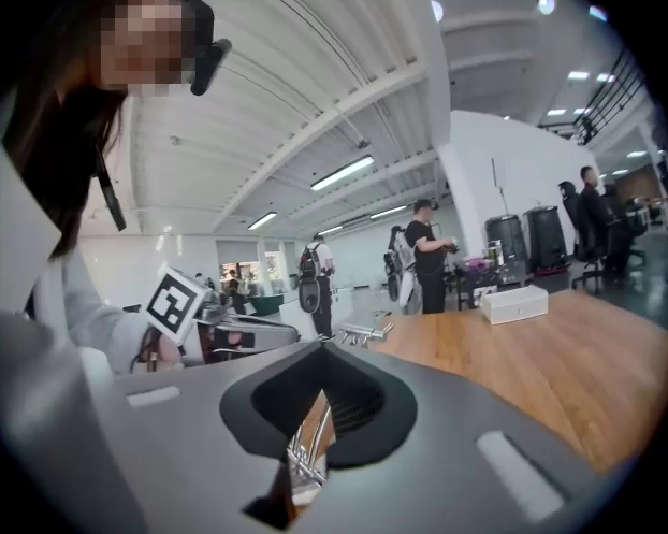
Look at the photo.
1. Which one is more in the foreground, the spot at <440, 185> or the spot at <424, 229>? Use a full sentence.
Comparing the spot at <440, 185> and the spot at <424, 229>, the smaller distance from the camera belongs to the spot at <424, 229>.
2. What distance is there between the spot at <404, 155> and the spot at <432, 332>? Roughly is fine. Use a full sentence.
The estimated distance from the spot at <432, 332> to the spot at <404, 155> is 3.5 m.
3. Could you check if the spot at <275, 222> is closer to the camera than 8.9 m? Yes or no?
Yes.
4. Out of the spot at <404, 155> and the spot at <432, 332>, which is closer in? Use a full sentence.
Of the two, the spot at <404, 155> and the spot at <432, 332>, the one nearest the camera is the spot at <432, 332>.
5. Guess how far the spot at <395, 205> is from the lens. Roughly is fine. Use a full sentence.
The camera is separated from the spot at <395, 205> by 4.9 m.
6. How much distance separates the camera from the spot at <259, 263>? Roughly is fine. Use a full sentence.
Looking through the camera, the spot at <259, 263> is about 5.2 m away.
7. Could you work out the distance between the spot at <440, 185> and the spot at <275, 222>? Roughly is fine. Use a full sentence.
The spot at <440, 185> and the spot at <275, 222> are 5.1 m apart.
